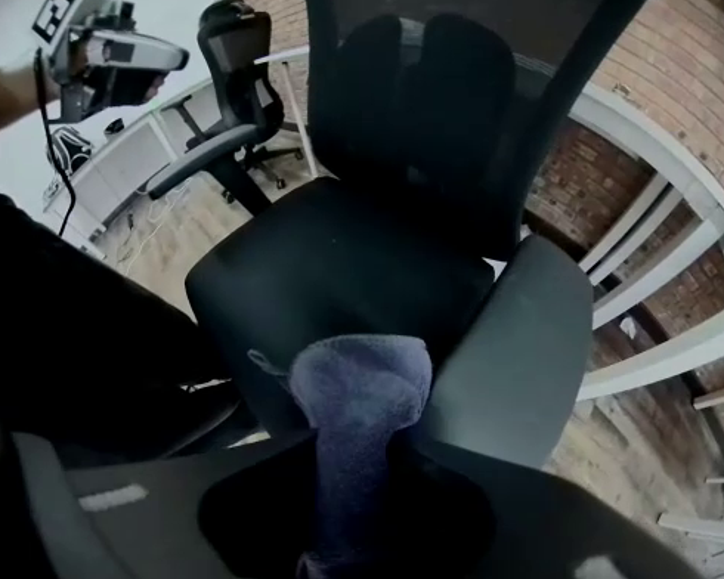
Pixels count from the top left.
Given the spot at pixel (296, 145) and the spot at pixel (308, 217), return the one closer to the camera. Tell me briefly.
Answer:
the spot at pixel (308, 217)
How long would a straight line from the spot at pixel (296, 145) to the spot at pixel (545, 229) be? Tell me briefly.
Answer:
About 1.865m apart.
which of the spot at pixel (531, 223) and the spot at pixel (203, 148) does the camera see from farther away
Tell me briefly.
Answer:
The more distant is the spot at pixel (531, 223).
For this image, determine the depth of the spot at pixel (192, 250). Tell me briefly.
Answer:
Maybe 1.165m.
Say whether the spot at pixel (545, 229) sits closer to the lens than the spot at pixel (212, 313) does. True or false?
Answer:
false
